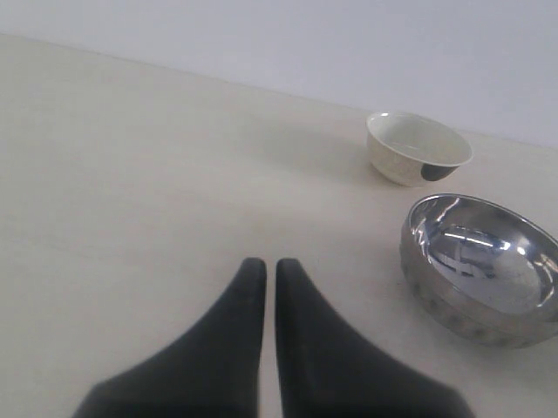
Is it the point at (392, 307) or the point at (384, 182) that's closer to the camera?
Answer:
point at (392, 307)
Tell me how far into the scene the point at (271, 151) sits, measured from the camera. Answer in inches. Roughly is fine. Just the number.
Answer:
20
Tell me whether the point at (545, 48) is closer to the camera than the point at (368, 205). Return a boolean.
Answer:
false
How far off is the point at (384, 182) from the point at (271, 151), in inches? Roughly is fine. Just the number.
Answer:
5
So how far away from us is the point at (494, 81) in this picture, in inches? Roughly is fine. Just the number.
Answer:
25
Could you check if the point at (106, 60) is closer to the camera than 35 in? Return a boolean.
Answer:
true
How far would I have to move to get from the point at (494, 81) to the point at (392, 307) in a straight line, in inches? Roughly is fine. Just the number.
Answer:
17
